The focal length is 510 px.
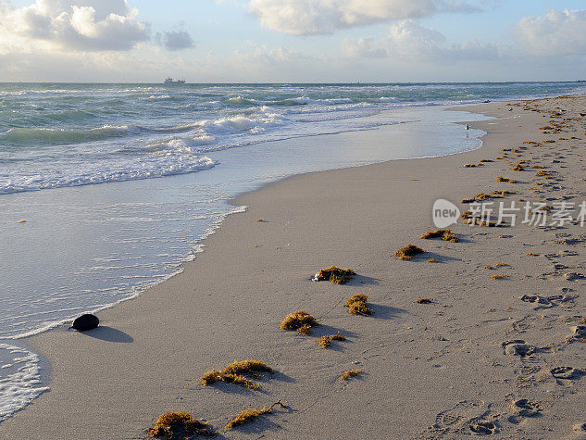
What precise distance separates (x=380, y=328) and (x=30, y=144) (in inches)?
617

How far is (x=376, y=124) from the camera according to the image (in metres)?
22.9

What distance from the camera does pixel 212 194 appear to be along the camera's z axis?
28.7ft

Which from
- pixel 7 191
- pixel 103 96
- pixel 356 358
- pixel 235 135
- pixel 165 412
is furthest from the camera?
pixel 103 96

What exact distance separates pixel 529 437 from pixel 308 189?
6.65 metres

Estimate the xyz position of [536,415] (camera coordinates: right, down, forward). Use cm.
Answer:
(127, 102, 276)

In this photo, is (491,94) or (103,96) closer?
(103,96)

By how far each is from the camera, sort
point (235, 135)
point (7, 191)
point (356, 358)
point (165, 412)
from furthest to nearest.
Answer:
point (235, 135), point (7, 191), point (356, 358), point (165, 412)

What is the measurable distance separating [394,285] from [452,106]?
3718 centimetres

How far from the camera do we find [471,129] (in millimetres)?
19234

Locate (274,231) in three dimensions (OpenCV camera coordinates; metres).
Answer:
(-0.24, 0.14, 6.46)

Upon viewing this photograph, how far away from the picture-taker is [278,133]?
1944 centimetres

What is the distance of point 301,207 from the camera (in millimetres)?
7698

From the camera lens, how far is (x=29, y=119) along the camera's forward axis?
21.8 meters

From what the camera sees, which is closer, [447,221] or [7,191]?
[447,221]

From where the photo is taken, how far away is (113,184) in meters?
9.55

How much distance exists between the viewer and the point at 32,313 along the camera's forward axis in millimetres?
4089

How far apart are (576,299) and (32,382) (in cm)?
400

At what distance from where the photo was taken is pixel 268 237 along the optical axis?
6196 mm

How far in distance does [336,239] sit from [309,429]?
3480 millimetres

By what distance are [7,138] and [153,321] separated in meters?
15.5

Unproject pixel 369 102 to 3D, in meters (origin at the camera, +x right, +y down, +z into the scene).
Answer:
(6.92, -10.64, 46.42)

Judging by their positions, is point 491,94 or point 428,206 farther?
point 491,94
